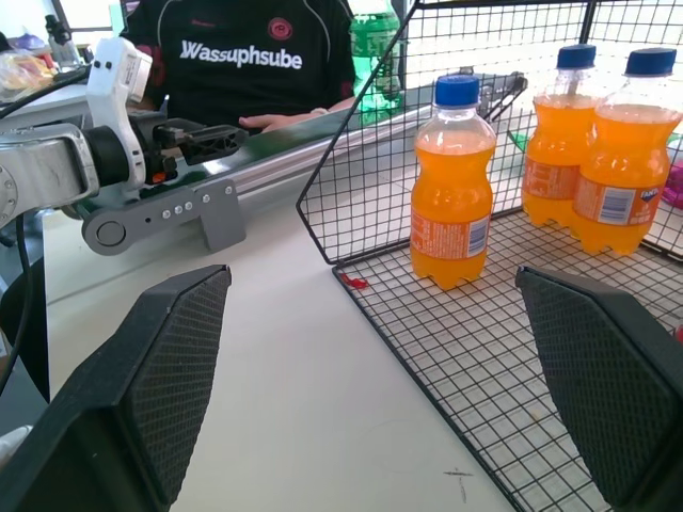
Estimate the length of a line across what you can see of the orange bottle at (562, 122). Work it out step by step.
True size ≈ 15.0 cm
Edges: (548, 221), (573, 45)
Size in pixels = √((573 − 548)² + (221 − 45)²) = 178 px
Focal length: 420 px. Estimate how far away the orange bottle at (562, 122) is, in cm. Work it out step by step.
Distance from the camera = focal length × true size ÷ size in pixels = 420 × 15.0 ÷ 178 = 35.4 cm
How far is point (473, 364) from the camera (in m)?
0.278
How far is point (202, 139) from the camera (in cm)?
38.4
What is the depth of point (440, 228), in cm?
31.3
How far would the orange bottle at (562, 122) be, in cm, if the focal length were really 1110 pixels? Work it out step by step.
Distance from the camera = focal length × true size ÷ size in pixels = 1110 × 15.0 ÷ 178 = 93.5 cm
